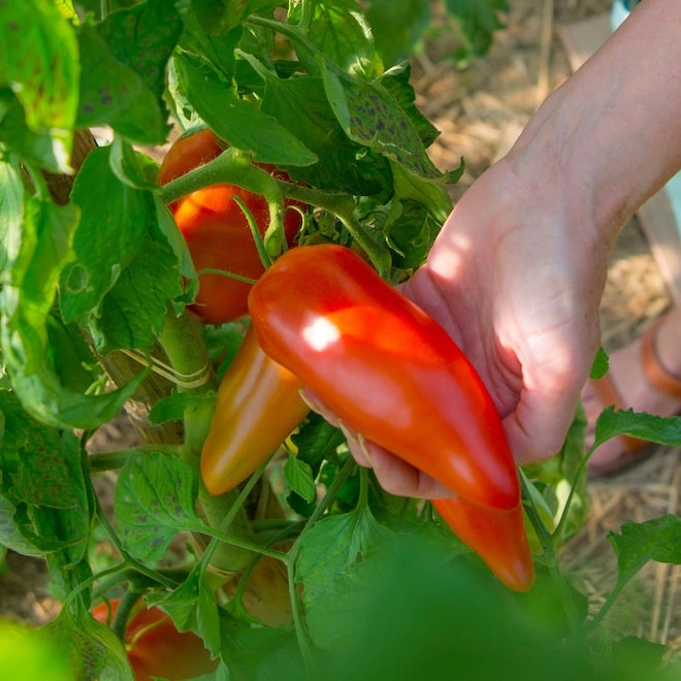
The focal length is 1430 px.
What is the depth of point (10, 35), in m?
0.387
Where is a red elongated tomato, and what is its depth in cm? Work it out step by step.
Pixel: (385, 368)
Edges: (273, 265), (519, 494)
Span in the image = sqrt((519 - 273)^2 + (494 - 265)^2) = 336 px
Real span ≈ 12.9 cm
Depth = focal length * real span / span in the image = 1430 * 12.9 / 336 = 54.9 cm
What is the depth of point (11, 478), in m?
0.574
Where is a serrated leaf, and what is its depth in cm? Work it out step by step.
Pixel: (101, 234)
Edges: (78, 319), (109, 150)
Span in the image = sqrt((109 - 78)^2 + (319 - 150)^2) = 172 px
Real span ≈ 5.9 cm
Depth = focal length * real span / span in the image = 1430 * 5.9 / 172 = 49.1 cm
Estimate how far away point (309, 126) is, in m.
0.564
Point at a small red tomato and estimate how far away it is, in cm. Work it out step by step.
Pixel: (220, 230)
Edges: (199, 131), (238, 315)
Span in the image = sqrt((238 - 199)^2 + (315 - 131)^2) = 188 px
Real span ≈ 7.7 cm
Depth = focal length * real span / span in the image = 1430 * 7.7 / 188 = 58.6 cm
